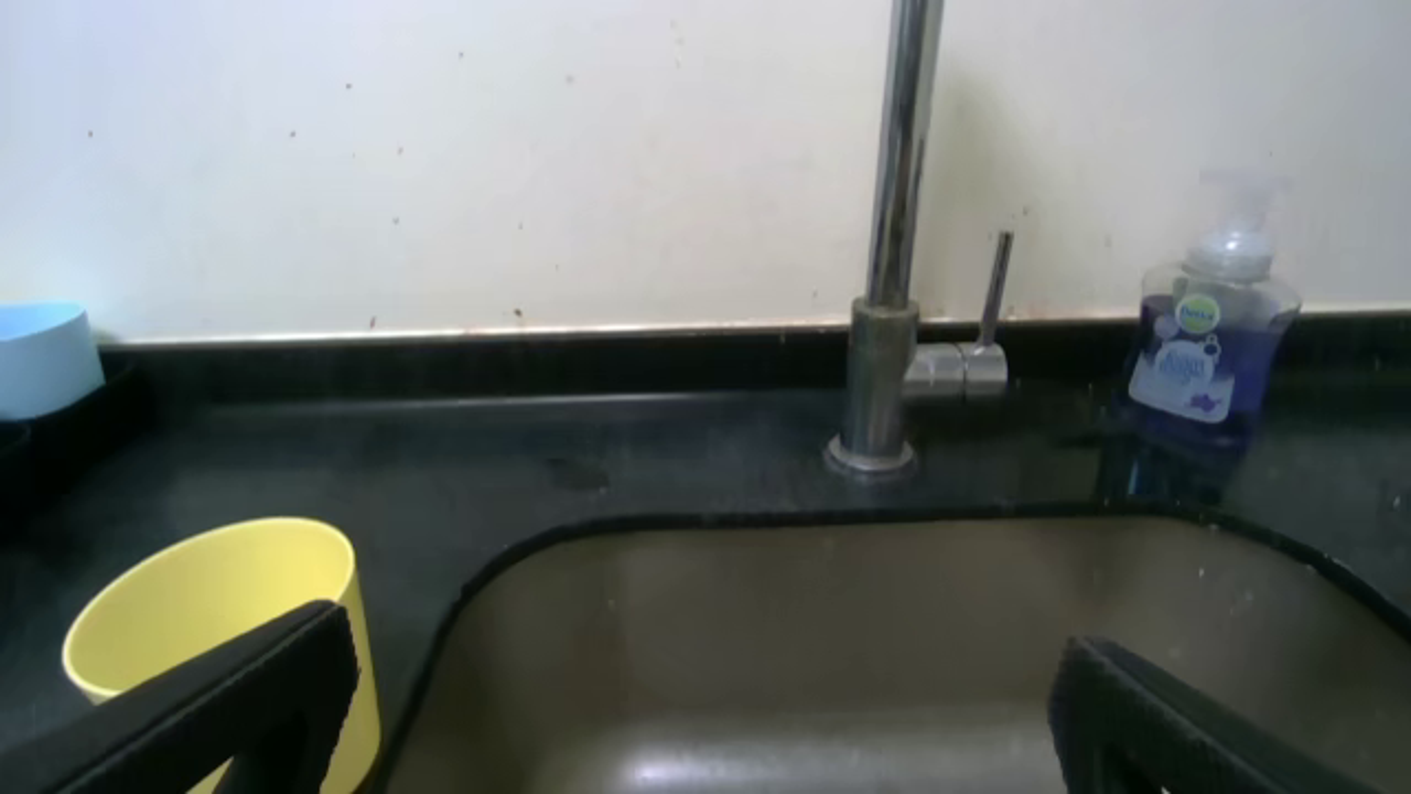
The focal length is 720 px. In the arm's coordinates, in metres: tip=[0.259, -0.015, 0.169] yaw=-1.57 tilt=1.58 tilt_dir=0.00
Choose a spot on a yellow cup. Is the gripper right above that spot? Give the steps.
Yellow cup: pixel (252, 570)
Spot straight below the gripper: below the picture
Gap right in the picture ≈ -0.167 m
Gap up in the picture ≈ 0.123 m
Picture right, in the arm's axes = (cos(yaw), sin(yaw)) = (cos(-1.57), sin(-1.57)) = (0.001, -1.000)
Picture up, in the arm's axes = (-sin(yaw), cos(yaw)) = (1.000, 0.001)
Move = gap right · picture right + gap up · picture up = -0.167 · (0.001, -1.000) + 0.123 · (1.000, 0.001) = (0.123, 0.167) m
Target = tip + move = (0.259, -0.015) + (0.123, 0.167) = (0.382, 0.152) m
Distance to move = √(0.123² + 0.167²) = 0.207 m
Lined up (within 0.02 m)? 0.207 ≥ 0.02, so no
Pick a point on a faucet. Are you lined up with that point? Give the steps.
Faucet: pixel (898, 371)
Spot straight below the gripper: below the picture
Gap right in the picture ≈ 0.094 m
Gap up in the picture ≈ 0.280 m
Picture right, in the arm's axes = (cos(yaw), sin(yaw)) = (cos(-1.57), sin(-1.57)) = (0.001, -1.000)
Picture up, in the arm's axes = (-sin(yaw), cos(yaw)) = (1.000, 0.001)
Move = gap right · picture right + gap up · picture up = 0.094 · (0.001, -1.000) + 0.280 · (1.000, 0.001) = (0.280, -0.094) m
Target = tip + move = (0.259, -0.015) + (0.280, -0.094) = (0.539, -0.109) m
Distance to move = √(0.280² + (-0.094)²) = 0.295 m
Lined up (within 0.02 m)? 0.295 ≥ 0.02, so no
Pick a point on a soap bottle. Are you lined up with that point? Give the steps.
Soap bottle: pixel (1218, 307)
Spot straight below the gripper: below the picture
Gap right in the picture ≈ 0.278 m
Gap up in the picture ≈ 0.314 m
Picture right, in the arm's axes = (cos(yaw), sin(yaw)) = (cos(-1.57), sin(-1.57)) = (0.001, -1.000)
Picture up, in the arm's axes = (-sin(yaw), cos(yaw)) = (1.000, 0.001)
Move = gap right · picture right + gap up · picture up = 0.278 · (0.001, -1.000) + 0.314 · (1.000, 0.001) = (0.314, -0.278) m
Target = tip + move = (0.259, -0.015) + (0.314, -0.278) = (0.573, -0.293) m
Distance to move = √(0.314² + (-0.278)²) = 0.419 m
Lined up (within 0.02 m)? 0.419 ≥ 0.02, so no
